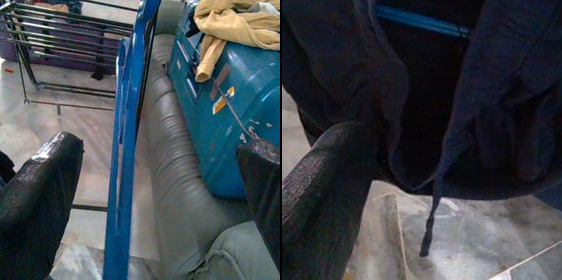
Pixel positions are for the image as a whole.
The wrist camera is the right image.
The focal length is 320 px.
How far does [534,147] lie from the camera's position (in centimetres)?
22.3

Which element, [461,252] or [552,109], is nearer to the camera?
[552,109]

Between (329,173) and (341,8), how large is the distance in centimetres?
17.3

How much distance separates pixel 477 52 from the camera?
187 millimetres

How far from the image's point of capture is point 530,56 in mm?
180

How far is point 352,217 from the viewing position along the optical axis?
0.268 ft

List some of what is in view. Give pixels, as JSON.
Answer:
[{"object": "drawstring", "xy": [436, 202]}]

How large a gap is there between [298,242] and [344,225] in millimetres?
17

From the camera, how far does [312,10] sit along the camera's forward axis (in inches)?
8.76

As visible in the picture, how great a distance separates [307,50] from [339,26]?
42mm

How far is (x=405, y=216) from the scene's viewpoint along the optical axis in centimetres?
83.7

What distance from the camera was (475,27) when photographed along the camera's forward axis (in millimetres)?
196

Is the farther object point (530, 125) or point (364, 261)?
point (364, 261)

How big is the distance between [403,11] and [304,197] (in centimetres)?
16.9

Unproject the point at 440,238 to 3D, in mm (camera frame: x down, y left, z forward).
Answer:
(244, -49, 813)

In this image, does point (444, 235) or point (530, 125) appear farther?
point (444, 235)

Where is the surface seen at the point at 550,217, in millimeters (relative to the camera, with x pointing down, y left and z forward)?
(214, -352, 856)

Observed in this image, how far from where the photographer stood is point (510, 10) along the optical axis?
167 millimetres
